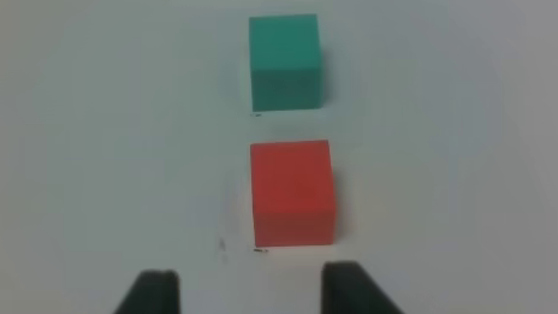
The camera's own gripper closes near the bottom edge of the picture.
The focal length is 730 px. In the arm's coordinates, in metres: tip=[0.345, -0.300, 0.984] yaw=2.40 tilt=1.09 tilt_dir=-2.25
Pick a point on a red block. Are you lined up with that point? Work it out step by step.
Red block: pixel (294, 185)
Where the gripper would land if lowered straight down: below the image
Gap right in the image ≈ 0.021 m
Gap up in the image ≈ 0.145 m
Image right, in the arm's axes = (cos(yaw), sin(yaw)) = (cos(2.40), sin(2.40)) = (-0.737, 0.675)
Image up, in the arm's axes = (-sin(yaw), cos(yaw)) = (-0.675, -0.737)
Move = gap right × image right + gap up × image up = 0.021 × (-0.737, 0.675) + 0.145 × (-0.675, -0.737) = (-0.113, -0.093) m
Goal = tip + move = (0.345, -0.300) + (-0.113, -0.093) = (0.232, -0.393) m
Distance to move = √((-0.113)² + (-0.093)²) = 0.146 m
Lined up (within 0.02 m)? 0.146 ≥ 0.02, so no
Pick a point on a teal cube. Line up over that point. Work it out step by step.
Teal cube: pixel (285, 51)
Where the gripper would land if lowered straight down: below the image
Gap right in the image ≈ 0.023 m
Gap up in the image ≈ 0.230 m
Image right, in the arm's axes = (cos(yaw), sin(yaw)) = (cos(2.40), sin(2.40)) = (-0.737, 0.675)
Image up, in the arm's axes = (-sin(yaw), cos(yaw)) = (-0.675, -0.737)
Move = gap right × image right + gap up × image up = 0.023 × (-0.737, 0.675) + 0.230 × (-0.675, -0.737) = (-0.172, -0.154) m
Goal = tip + move = (0.345, -0.300) + (-0.172, -0.154) = (0.173, -0.454) m
Distance to move = √((-0.172)² + (-0.154)²) = 0.231 m
Lined up already (within 0.02 m)? 0.231 ≥ 0.02, so no
